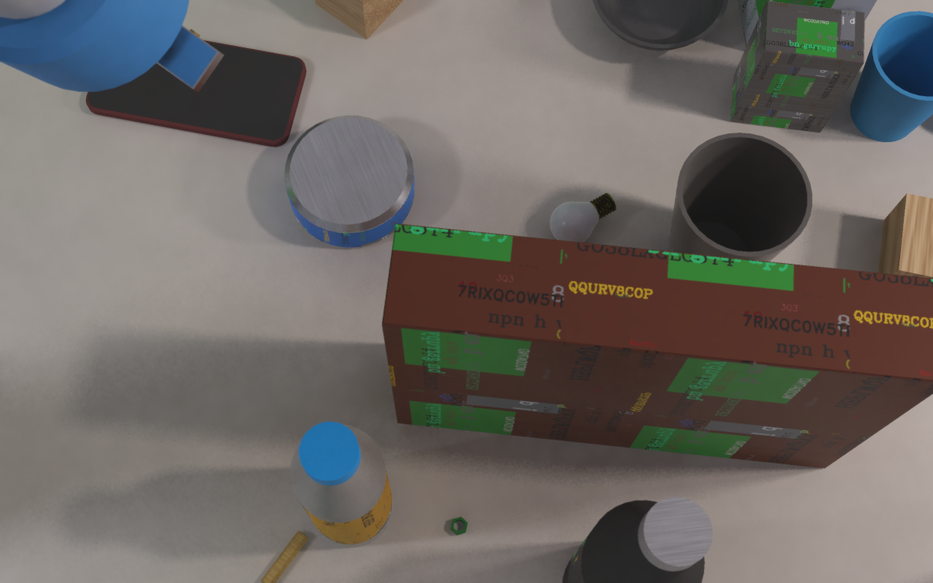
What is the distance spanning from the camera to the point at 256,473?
0.768 metres

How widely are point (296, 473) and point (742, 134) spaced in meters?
0.332

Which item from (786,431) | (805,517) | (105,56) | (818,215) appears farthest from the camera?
(818,215)

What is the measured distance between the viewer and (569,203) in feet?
2.645

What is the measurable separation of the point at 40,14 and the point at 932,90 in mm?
627

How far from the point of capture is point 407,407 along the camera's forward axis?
737 mm

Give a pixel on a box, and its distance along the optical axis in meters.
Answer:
(797, 65), 0.777 meters

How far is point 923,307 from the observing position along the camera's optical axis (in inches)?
23.45

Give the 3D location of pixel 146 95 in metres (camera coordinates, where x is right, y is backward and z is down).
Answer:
(-0.222, -0.847, -0.136)

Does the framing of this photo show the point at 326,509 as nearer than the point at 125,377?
Yes

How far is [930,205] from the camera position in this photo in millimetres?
789

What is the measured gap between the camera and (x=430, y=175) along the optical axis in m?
0.839

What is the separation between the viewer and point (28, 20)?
1.352 feet

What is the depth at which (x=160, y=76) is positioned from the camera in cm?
85.2

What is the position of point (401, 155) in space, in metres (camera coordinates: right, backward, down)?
(-0.043, -0.805, -0.089)

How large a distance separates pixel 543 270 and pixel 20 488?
37.9cm

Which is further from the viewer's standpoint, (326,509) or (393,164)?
(393,164)

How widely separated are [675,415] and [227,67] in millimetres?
400
